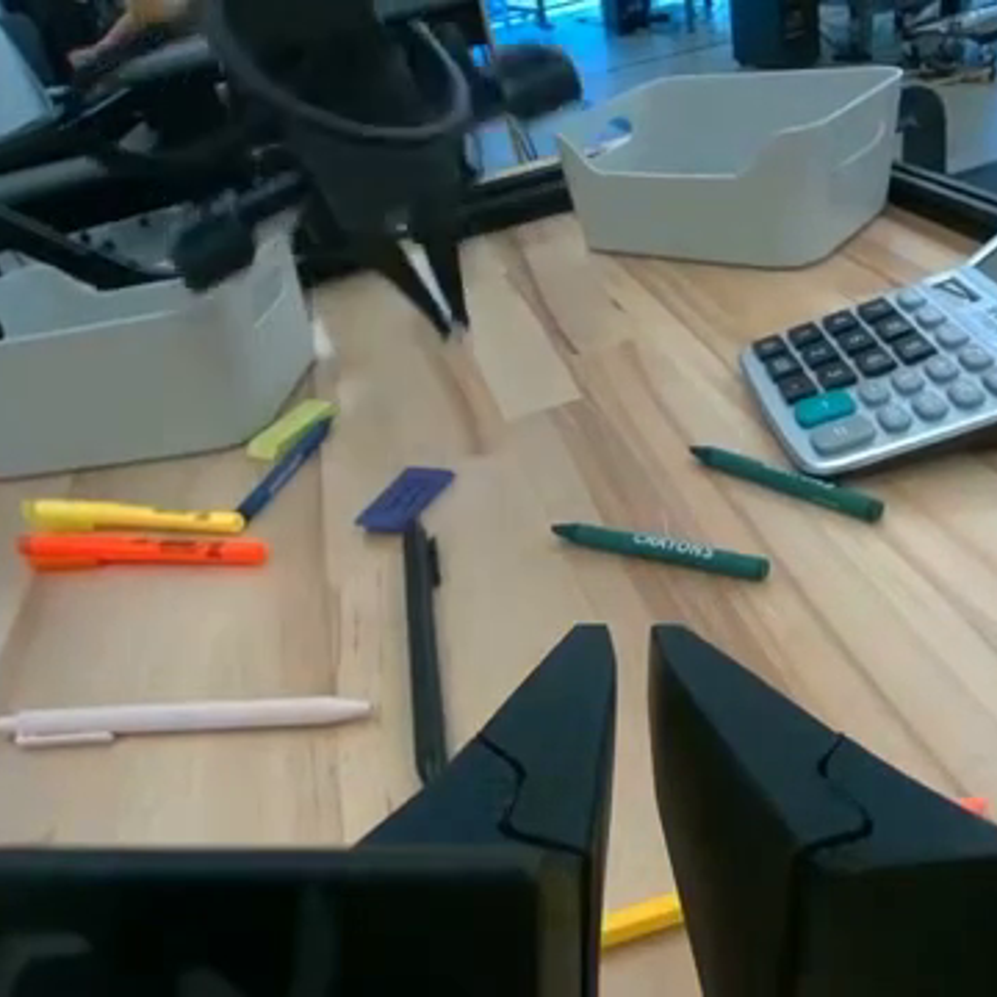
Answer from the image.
Aligning the TCP with the calculator @ (x=978, y=358) requires a shift to the right.
From the hand's current position, the green crayon @ (x=646, y=544) is to the right.
For the fingertips to be even with the green crayon @ (x=646, y=544), the arm must advance 213 mm.
